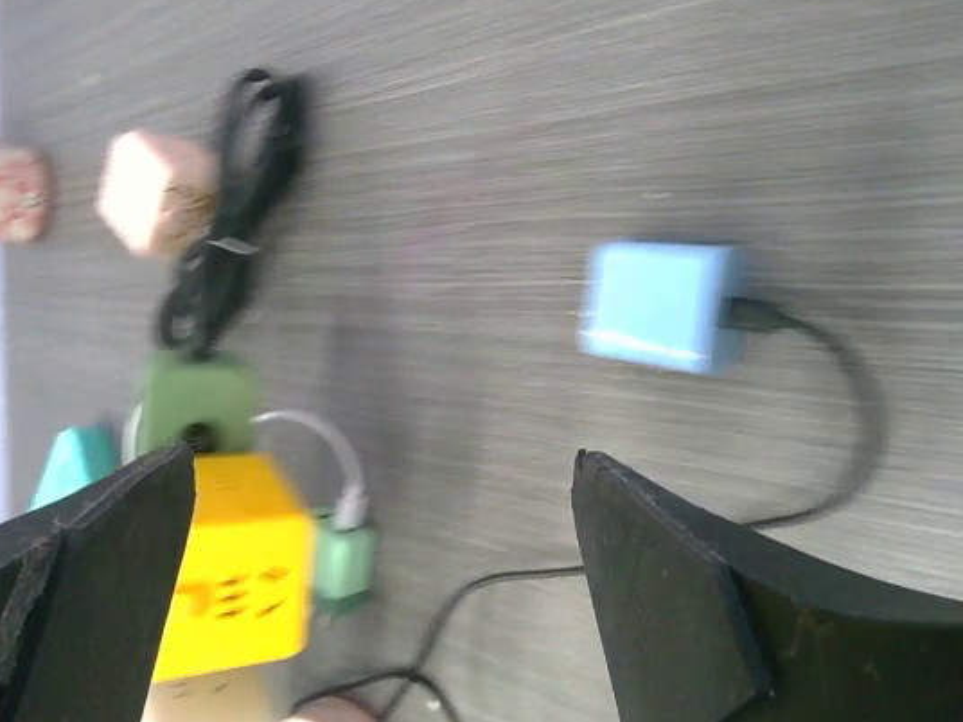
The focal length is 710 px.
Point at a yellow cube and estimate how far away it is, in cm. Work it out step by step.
Position in the image: (238, 613)
Edges: (228, 668), (268, 458)
Size in the image = √((268 - 228)² + (668 - 458)²) = 214 px
Actual size ≈ 7.5 cm
Distance = focal length × actual size / size in the image = 710 × 7.5 / 214 = 24.9 cm
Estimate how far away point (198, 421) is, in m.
0.276
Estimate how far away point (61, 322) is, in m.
0.618
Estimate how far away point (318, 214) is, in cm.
38.3
